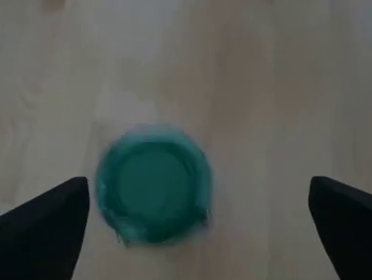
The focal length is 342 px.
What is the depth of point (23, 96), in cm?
25.6
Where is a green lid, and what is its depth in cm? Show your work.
Pixel: (152, 184)
Edges: (95, 187), (211, 183)
Apparent size = √((211 − 95)² + (187 − 183)²) = 116 px
Physical size ≈ 4.3 cm
Depth = focal length × physical size / apparent size = 342 × 4.3 / 116 = 12.7 cm
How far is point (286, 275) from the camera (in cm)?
21.4
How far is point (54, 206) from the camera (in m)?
0.08
